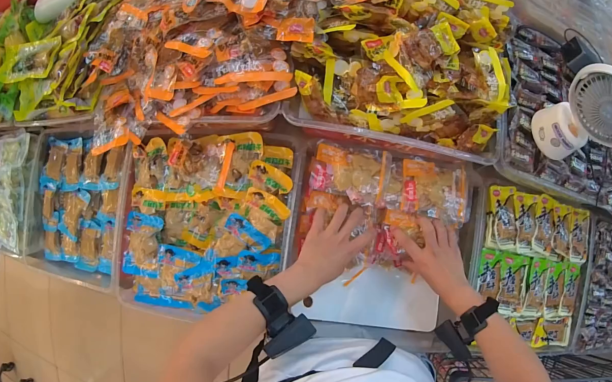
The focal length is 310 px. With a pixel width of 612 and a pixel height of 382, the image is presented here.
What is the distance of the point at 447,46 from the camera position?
12.80 inches

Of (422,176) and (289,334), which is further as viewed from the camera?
(422,176)

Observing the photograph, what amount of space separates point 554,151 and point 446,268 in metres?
0.236

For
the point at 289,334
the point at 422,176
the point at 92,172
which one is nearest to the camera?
the point at 289,334

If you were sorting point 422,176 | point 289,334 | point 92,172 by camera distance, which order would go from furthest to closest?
1. point 92,172
2. point 422,176
3. point 289,334

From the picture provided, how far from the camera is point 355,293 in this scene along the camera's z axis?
20.51 inches

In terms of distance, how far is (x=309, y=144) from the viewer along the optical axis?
0.478m

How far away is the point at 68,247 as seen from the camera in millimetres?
522

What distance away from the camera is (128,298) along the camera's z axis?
1.501ft

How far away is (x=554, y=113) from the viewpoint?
30.2 cm

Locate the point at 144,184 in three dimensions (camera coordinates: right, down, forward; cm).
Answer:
(-27.4, -2.1, 48.4)

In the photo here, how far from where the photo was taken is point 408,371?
13.49 inches

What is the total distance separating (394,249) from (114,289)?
0.484 meters

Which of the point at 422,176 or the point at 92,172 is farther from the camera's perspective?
the point at 92,172

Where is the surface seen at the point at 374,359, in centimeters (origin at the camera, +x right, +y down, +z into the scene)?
(8.6, 21.3, 34.9)

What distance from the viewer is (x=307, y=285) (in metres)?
0.392

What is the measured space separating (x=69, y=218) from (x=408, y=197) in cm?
65.8

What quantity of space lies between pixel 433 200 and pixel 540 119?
0.680 ft

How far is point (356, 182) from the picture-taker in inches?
17.72

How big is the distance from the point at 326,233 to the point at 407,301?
20.9 cm

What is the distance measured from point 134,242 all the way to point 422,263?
18.64 inches

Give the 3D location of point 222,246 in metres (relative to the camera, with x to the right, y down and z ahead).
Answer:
(-0.130, 0.083, 0.469)
